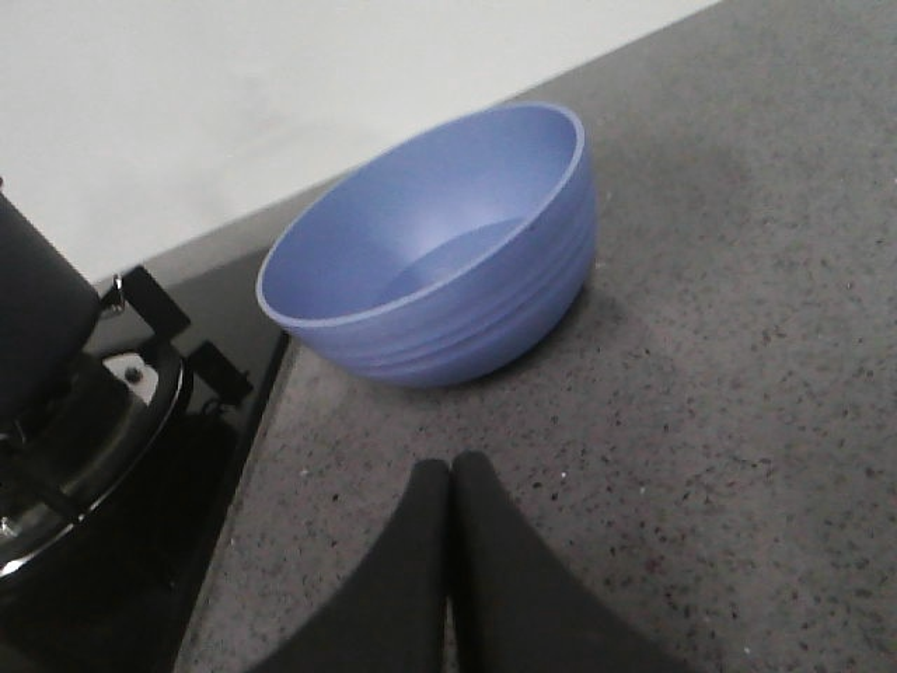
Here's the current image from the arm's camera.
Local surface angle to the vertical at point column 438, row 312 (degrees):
11°
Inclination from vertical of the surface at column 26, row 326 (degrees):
3°
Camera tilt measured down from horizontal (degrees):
34°
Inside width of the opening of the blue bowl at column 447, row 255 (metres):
0.142 m
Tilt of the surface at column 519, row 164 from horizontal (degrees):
74°
